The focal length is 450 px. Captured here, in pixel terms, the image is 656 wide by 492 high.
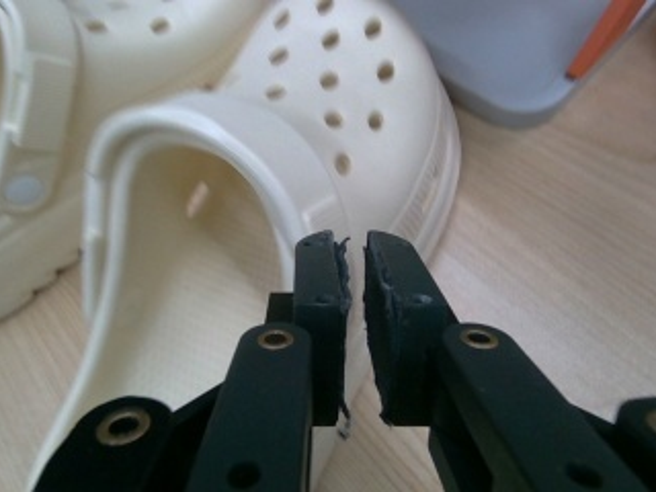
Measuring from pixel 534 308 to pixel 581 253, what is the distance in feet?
0.106

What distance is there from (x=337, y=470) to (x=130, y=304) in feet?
0.360

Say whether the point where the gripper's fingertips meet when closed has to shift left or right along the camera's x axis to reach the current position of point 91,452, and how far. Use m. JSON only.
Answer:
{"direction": "left", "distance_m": 0.034}

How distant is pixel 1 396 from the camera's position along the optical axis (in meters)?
0.212

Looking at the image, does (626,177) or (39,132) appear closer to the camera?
(39,132)

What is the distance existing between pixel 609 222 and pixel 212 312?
0.174 m

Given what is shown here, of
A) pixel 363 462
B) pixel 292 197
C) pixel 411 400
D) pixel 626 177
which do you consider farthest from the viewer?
pixel 626 177

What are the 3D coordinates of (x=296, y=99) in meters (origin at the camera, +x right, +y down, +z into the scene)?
(-0.012, -0.056, 0.171)

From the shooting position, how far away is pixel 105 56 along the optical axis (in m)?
0.184

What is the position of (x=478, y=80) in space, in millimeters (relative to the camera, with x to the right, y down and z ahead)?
(73, -80, 217)

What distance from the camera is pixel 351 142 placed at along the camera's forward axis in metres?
0.165

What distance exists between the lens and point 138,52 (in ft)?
0.628

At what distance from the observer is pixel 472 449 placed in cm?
6.6

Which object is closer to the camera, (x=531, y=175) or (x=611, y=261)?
(x=611, y=261)

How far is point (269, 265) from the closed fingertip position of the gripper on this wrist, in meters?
0.089

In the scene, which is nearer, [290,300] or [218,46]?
[290,300]

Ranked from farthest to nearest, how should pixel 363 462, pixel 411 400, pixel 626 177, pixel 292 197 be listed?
pixel 626 177, pixel 363 462, pixel 292 197, pixel 411 400

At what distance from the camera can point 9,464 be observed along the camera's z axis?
19.7cm

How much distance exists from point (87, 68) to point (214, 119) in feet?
0.349

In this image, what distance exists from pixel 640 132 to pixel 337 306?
7.99 inches

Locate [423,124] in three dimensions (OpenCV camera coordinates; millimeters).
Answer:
(37, -47, 173)

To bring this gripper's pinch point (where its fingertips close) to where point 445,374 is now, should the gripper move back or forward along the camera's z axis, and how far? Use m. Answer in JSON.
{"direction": "back", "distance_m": 0.042}

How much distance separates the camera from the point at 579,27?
0.727 feet

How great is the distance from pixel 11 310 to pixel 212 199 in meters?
0.126

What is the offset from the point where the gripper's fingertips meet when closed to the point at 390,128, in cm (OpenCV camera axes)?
(1.8, -5.1, 5.8)

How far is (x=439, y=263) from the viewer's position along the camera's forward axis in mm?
198

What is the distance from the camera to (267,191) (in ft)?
0.352
